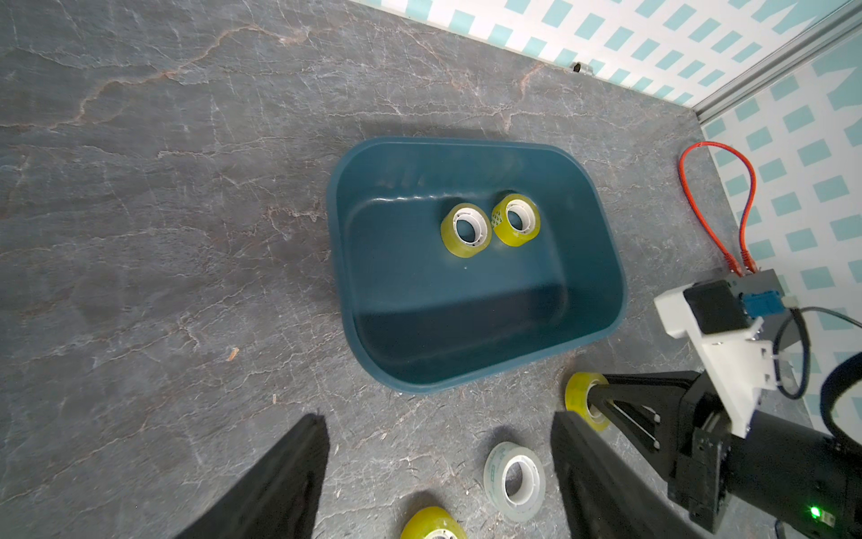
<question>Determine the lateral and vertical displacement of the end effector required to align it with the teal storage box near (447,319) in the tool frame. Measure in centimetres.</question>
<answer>right by 1.2 centimetres, down by 7.3 centimetres</answer>
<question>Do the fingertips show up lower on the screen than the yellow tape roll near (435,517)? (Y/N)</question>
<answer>N</answer>
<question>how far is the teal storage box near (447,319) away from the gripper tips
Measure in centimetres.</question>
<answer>17.0 centimetres</answer>
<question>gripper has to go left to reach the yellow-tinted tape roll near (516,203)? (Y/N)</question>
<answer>N</answer>
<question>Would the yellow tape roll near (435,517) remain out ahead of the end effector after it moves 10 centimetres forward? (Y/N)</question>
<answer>N</answer>
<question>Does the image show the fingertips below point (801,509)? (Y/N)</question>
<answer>N</answer>
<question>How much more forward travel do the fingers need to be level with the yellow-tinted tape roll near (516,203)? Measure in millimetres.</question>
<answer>242 millimetres</answer>
